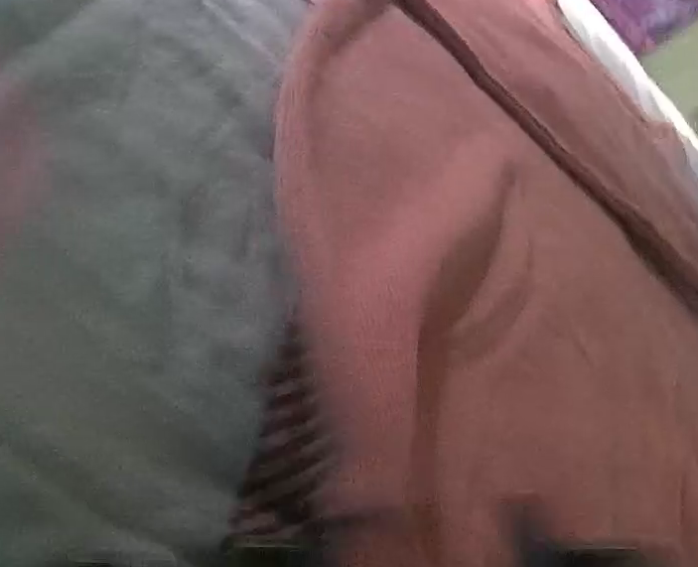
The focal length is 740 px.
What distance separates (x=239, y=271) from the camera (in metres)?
0.192

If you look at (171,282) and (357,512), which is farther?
(171,282)

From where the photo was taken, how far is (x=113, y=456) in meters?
0.145

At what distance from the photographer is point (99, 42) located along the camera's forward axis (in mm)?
206

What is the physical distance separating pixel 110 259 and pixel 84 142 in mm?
36

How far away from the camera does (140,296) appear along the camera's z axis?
171 mm

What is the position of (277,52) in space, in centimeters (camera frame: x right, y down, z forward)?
(-2.7, -8.4, 26.1)

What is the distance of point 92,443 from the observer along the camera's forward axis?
0.144 meters

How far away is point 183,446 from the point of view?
156 mm

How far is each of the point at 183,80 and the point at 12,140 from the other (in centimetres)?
6.8

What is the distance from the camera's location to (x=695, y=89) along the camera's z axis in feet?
9.309

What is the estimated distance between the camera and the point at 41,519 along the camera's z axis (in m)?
0.129

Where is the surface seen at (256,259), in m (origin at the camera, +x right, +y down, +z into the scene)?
(-0.025, -0.006, 0.198)

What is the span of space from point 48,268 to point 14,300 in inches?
0.50

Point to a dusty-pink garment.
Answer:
(514, 262)

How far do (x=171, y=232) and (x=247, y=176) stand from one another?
0.037m

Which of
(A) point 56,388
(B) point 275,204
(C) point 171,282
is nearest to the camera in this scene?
(A) point 56,388

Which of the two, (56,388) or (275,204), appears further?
(275,204)
